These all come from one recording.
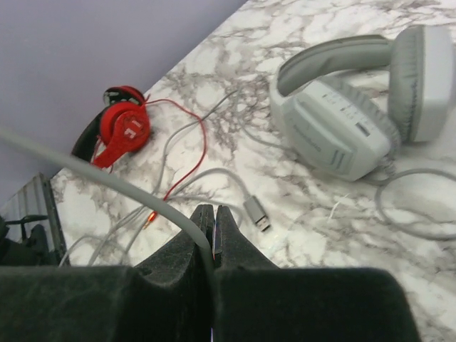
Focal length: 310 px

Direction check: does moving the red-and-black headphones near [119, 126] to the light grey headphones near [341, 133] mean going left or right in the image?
Right

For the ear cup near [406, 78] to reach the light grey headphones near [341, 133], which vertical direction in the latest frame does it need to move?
Down

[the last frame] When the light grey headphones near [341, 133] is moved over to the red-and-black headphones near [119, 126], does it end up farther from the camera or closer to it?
Farther

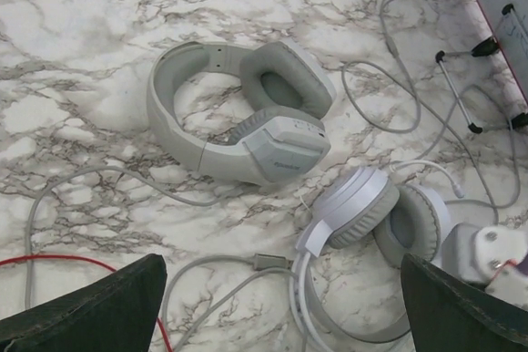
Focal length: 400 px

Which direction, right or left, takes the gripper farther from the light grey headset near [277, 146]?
Right

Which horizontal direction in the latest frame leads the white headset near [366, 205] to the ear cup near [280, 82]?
Left

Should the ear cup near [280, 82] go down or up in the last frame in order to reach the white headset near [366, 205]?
Down

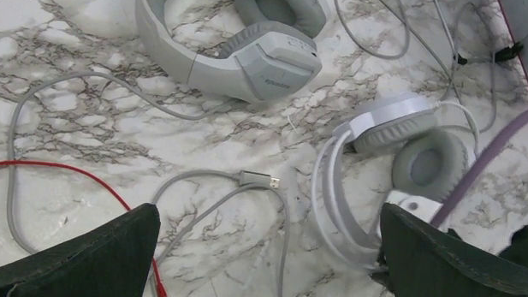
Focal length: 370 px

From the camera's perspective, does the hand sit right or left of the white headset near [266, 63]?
Right

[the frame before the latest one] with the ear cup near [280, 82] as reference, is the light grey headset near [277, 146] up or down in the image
Down

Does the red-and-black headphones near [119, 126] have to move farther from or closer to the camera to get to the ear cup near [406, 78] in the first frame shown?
Closer

